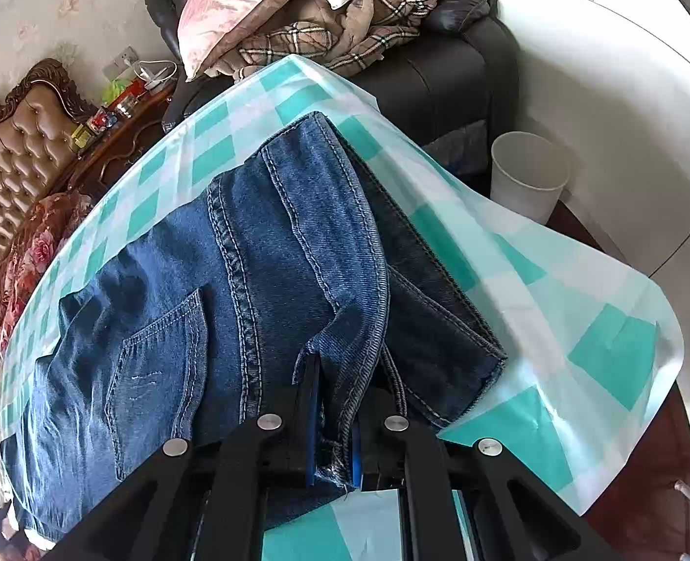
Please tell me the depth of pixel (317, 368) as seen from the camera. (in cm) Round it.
approx. 10 cm
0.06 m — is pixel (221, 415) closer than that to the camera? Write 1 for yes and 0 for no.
0
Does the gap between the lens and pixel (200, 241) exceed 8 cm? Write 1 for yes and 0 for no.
1
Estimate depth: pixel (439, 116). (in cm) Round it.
approx. 60 cm
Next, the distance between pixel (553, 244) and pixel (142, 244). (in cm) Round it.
approx. 33 cm
